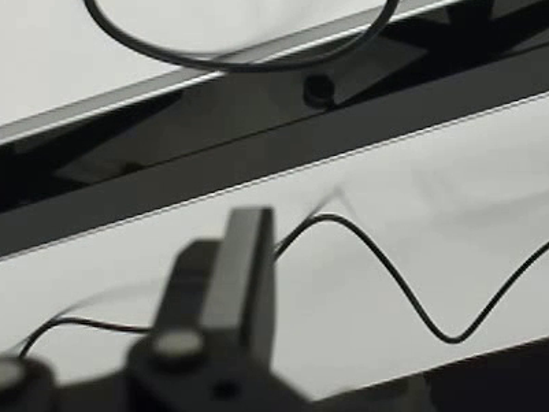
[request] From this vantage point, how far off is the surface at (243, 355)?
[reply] 12 cm
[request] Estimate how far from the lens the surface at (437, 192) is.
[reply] 92 cm
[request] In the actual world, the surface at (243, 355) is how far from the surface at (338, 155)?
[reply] 70 cm
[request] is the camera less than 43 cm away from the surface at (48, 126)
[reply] no
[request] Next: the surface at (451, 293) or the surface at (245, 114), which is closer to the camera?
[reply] the surface at (245, 114)
